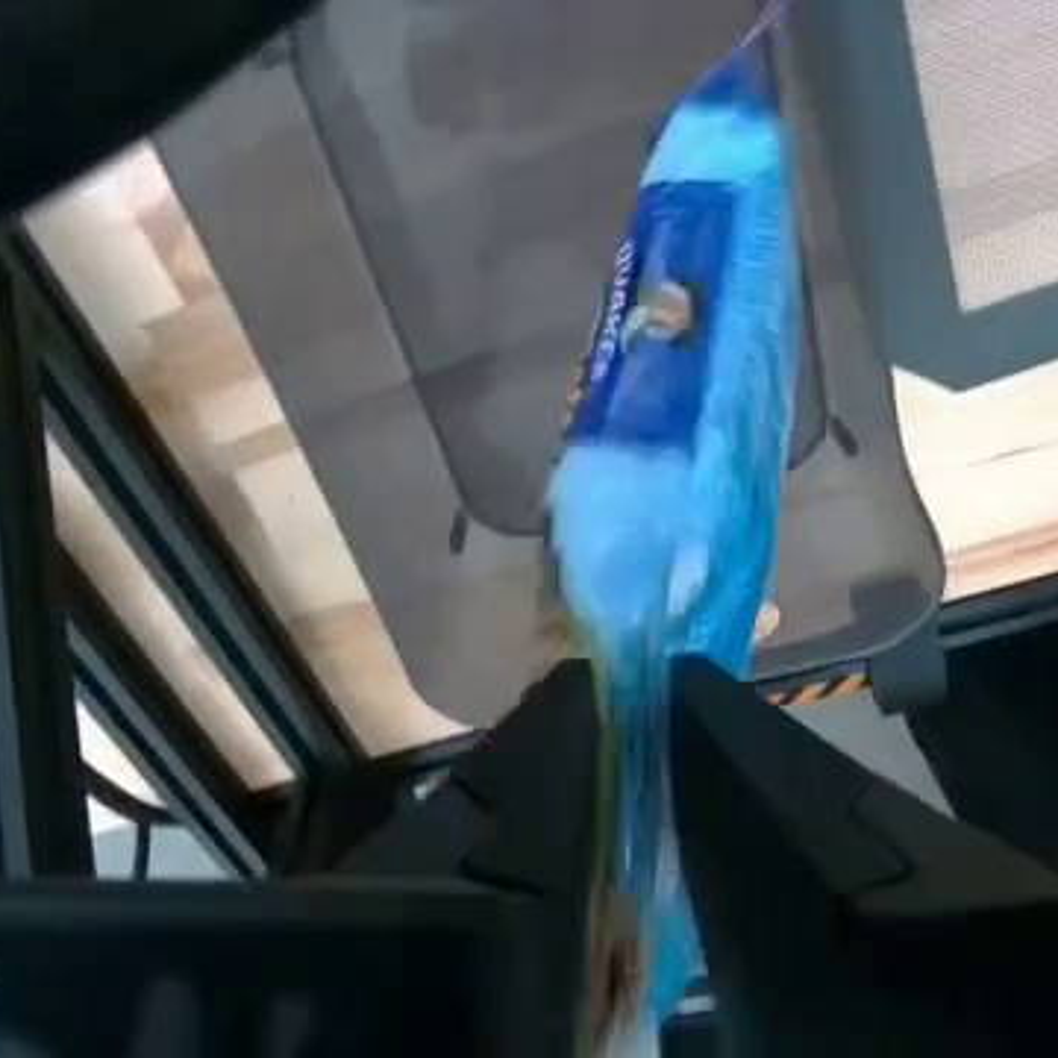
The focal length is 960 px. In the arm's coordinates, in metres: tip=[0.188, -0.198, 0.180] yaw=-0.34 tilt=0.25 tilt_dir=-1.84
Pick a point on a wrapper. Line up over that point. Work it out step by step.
Wrapper: pixel (627, 662)
Going straight down, the gripper lands at: (638, 704)
Gap right in the image ≈ -0.003 m
Gap up in the image ≈ 0.014 m
Image right, in the arm's axes = (cos(yaw), sin(yaw)) = (cos(-0.34), sin(-0.34)) = (0.943, -0.333)
Image up, in the arm's axes = (-sin(yaw), cos(yaw)) = (0.333, 0.943)
Move = gap right · image right + gap up · image up = -0.003 · (0.943, -0.333) + 0.014 · (0.333, 0.943) = (0.002, 0.014) m
Target = tip + move = (0.188, -0.198) + (0.002, 0.014) = (0.190, -0.184) m
Length of the move = √(0.002² + 0.014²) = 0.014 m
Lined up before moving (within 0.02 m)? 0.014 < 0.02, so yes
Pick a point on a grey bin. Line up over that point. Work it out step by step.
Grey bin: pixel (483, 354)
Going straight down, the gripper lands at: (638, 704)
Gap right in the image ≈ -0.028 m
Gap up in the image ≈ -0.041 m, ignoring height (the point only appears above the landing spot because of the viewpoint)
Image right, in the arm's axes = (cos(yaw), sin(yaw)) = (cos(-0.34), sin(-0.34)) = (0.943, -0.333)
Image up, in the arm's axes = (-sin(yaw), cos(yaw)) = (0.333, 0.943)
Move = gap right · image right + gap up · image up = -0.028 · (0.943, -0.333) + (-0.041) · (0.333, 0.943) = (-0.040, -0.029) m
Target = tip + move = (0.188, -0.198) + (-0.040, -0.029) = (0.148, -0.227) m
Length of the move = √((-0.040)² + (-0.029)²) = 0.049 m
Lined up before moving (within 0.02 m)? 0.049 ≥ 0.02, so no
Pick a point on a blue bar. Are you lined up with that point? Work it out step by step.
Blue bar: pixel (677, 321)
Going straight down, the gripper lands at: (638, 704)
Gap right in the image ≈ 0.005 m
Gap up in the image ≈ 0.036 m
Image right, in the arm's axes = (cos(yaw), sin(yaw)) = (cos(-0.34), sin(-0.34)) = (0.943, -0.333)
Image up, in the arm's axes = (-sin(yaw), cos(yaw)) = (0.333, 0.943)
Move = gap right · image right + gap up · image up = 0.005 · (0.943, -0.333) + 0.036 · (0.333, 0.943) = (0.017, 0.032) m
Target = tip + move = (0.188, -0.198) + (0.017, 0.032) = (0.205, -0.166) m
Length of the move = √(0.017² + 0.032²) = 0.036 m
Lined up (within 0.02 m)? 0.036 ≥ 0.02, so no
